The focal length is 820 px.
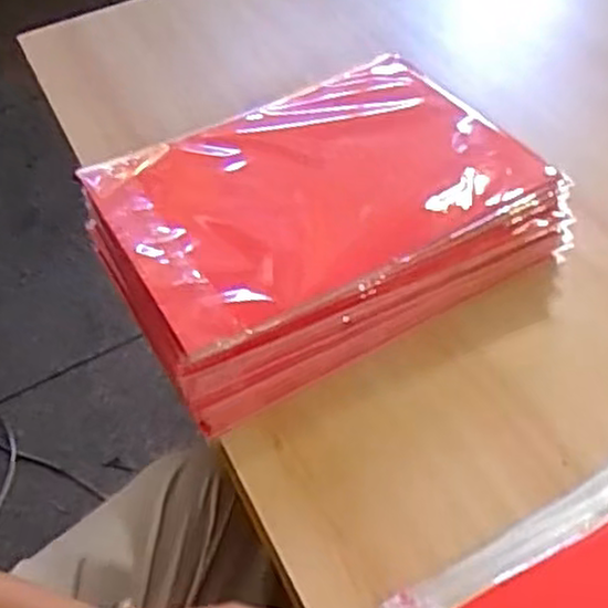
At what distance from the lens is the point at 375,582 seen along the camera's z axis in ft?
1.565

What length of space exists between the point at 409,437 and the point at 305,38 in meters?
0.518

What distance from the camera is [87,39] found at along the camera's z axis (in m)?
0.895

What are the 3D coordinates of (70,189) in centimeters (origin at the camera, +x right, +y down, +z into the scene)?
(-54.0, -26.3, 183.9)

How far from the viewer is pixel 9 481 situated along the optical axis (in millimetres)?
1426

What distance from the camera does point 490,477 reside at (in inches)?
20.39

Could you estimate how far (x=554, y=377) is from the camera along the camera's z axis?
0.562 m

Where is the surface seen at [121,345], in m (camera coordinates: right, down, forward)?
(-0.347, 0.078, 1.536)

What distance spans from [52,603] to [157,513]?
0.666ft

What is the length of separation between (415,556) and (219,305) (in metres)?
0.189

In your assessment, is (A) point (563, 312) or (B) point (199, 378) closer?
(B) point (199, 378)

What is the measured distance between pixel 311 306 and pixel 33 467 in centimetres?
105.6

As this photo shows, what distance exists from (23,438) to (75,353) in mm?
194

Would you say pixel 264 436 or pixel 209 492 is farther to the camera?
pixel 209 492

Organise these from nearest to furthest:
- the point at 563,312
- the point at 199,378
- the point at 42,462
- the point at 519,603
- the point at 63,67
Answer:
the point at 519,603 < the point at 199,378 < the point at 563,312 < the point at 63,67 < the point at 42,462

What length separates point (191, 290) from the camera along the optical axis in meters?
0.534

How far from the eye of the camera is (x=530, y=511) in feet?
1.643

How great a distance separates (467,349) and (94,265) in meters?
1.202

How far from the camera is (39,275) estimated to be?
5.611ft

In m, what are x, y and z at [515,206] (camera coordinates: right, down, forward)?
(0.146, -0.068, 0.573)

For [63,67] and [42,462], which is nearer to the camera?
[63,67]

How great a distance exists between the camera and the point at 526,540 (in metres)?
0.483

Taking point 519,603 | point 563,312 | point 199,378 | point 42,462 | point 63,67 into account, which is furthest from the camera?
point 42,462
